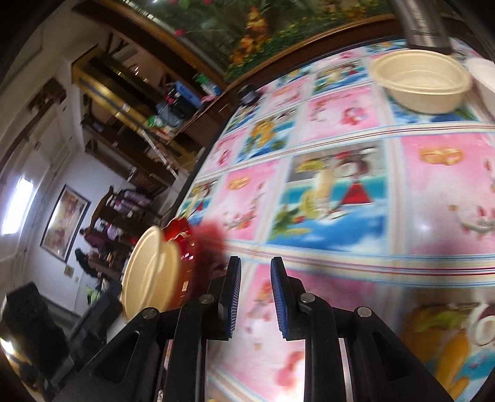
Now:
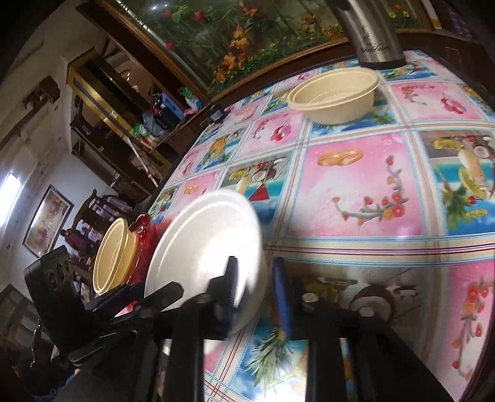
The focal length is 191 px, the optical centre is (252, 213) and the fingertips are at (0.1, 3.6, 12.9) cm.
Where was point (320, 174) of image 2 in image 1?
[427, 174]
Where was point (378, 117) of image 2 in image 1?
[460, 112]
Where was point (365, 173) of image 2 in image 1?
[471, 177]
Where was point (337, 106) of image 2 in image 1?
[443, 95]
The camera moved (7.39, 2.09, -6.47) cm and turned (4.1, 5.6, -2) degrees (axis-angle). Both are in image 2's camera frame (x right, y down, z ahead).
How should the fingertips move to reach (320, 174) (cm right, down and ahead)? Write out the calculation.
Same point in image 1: (427, 174)
Lens distortion: too large to triangulate
Depth: about 19.5 cm
Right of the camera: about 7.3 cm
Down from the camera: about -4.1 cm
Offset = (right, down, depth) - fingertips = (7.3, -4.1, 19.5) - (0.1, 3.6, 12.9) = (7.2, -7.7, 6.6) cm
Between the fingers? no
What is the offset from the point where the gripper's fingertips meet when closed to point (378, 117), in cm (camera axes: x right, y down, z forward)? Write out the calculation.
Same point in image 1: (460, 112)
Lens distortion: too large to triangulate
Depth: about 18.7 cm
Right of the camera: about 16.5 cm
Down from the camera: about -12.5 cm
Offset = (right, down, depth) - fingertips = (16.5, -12.5, 18.7) - (0.1, 3.6, 12.9) = (16.4, -16.1, 5.8) cm
Between the fingers? no
